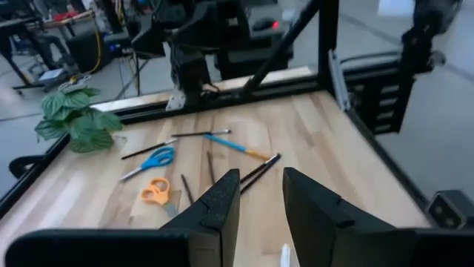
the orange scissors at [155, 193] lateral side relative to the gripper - left
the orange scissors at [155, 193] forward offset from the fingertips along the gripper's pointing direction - 27.7 cm
